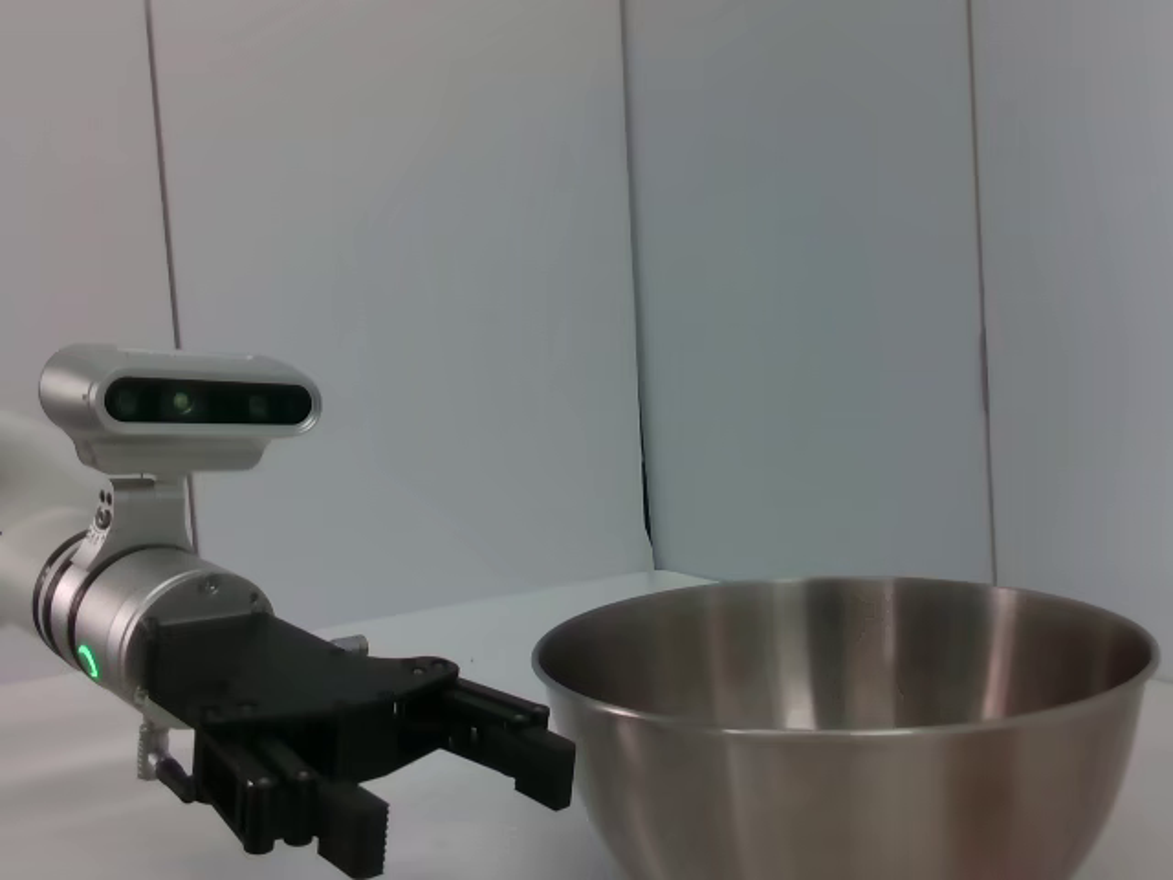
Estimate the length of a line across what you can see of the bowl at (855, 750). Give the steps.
True size ≈ 18.3 cm
Edge pixels: (561, 728), (1135, 728)
Size in pixels = 1135 - 561 = 574 px
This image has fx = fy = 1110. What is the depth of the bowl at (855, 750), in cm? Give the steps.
Depth = focal length * true size / size in pixels = 1110 * 18.3 / 574 = 35.4 cm
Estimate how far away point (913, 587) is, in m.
0.49
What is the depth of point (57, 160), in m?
0.81
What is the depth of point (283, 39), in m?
0.88
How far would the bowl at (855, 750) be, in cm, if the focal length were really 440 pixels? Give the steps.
Depth = focal length * true size / size in pixels = 440 * 18.3 / 574 = 14.0 cm
